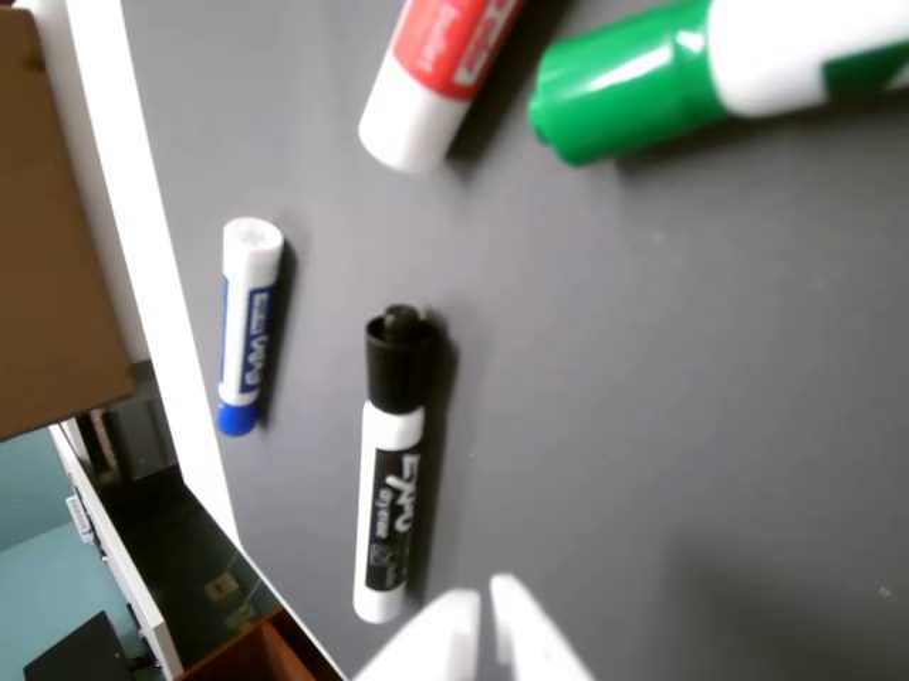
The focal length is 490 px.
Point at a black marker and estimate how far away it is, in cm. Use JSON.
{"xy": [395, 470], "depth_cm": 13.9}
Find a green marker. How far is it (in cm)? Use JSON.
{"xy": [682, 64], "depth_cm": 5.9}
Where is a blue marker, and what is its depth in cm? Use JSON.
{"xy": [249, 327], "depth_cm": 19.3}
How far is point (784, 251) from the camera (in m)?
0.07
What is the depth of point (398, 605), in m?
0.17
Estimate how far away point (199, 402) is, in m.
0.33
